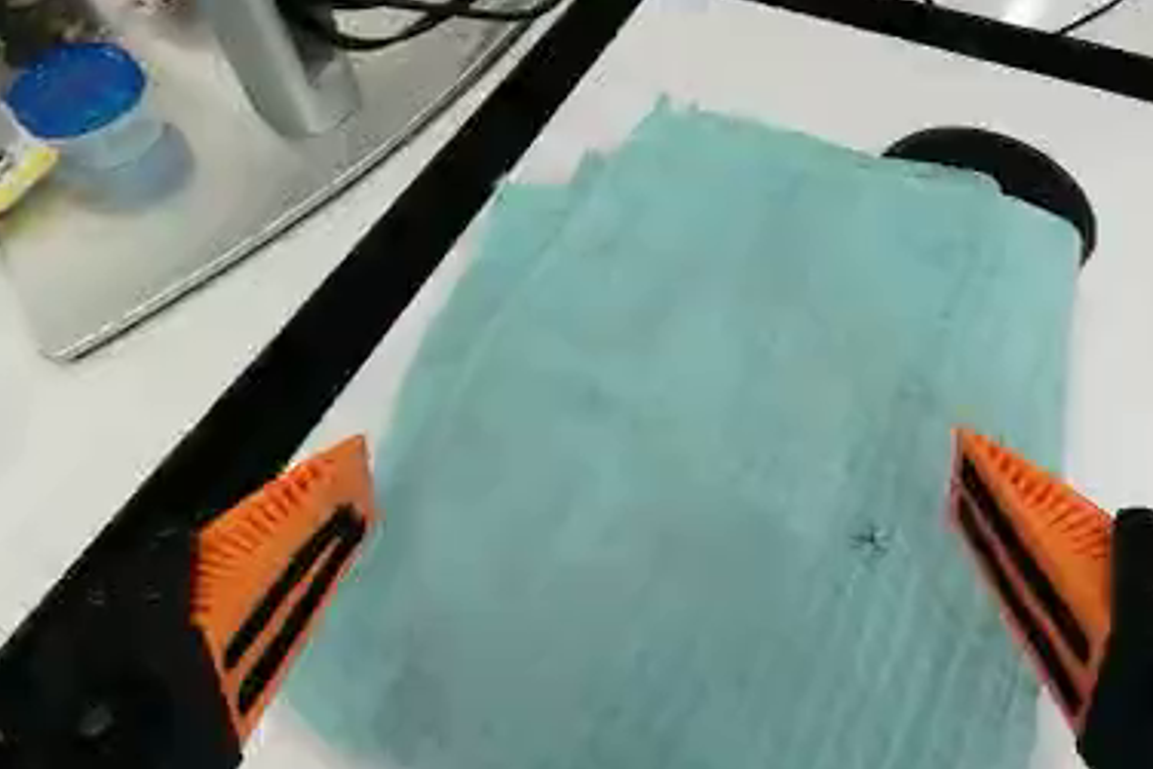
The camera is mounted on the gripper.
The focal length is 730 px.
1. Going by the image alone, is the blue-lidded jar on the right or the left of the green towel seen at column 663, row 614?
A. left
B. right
A. left
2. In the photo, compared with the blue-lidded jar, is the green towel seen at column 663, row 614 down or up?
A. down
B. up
A. down
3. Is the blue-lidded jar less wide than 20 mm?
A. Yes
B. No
B. No
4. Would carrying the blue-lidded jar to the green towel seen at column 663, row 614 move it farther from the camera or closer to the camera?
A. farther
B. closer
B. closer
